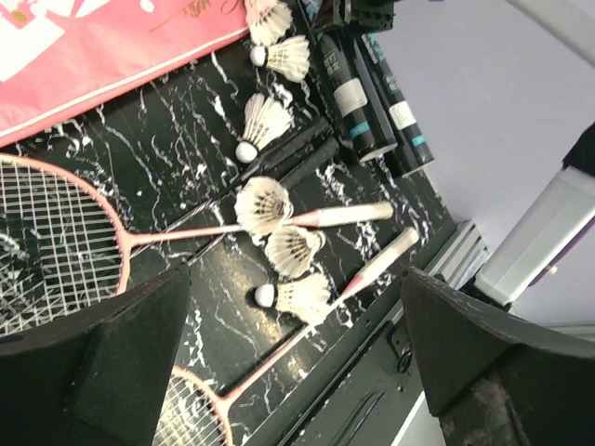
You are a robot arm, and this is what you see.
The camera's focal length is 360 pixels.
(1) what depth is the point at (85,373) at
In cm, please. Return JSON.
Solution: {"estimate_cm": 7.7}
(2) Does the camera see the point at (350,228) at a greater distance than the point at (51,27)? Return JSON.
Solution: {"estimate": true}
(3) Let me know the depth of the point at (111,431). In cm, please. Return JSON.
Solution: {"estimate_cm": 8.7}
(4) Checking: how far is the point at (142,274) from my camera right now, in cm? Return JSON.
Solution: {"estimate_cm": 37.0}
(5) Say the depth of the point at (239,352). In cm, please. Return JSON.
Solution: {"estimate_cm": 40.9}
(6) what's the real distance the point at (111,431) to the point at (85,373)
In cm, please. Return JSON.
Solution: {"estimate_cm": 2.1}
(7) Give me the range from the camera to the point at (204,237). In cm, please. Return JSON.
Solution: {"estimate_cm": 41.9}
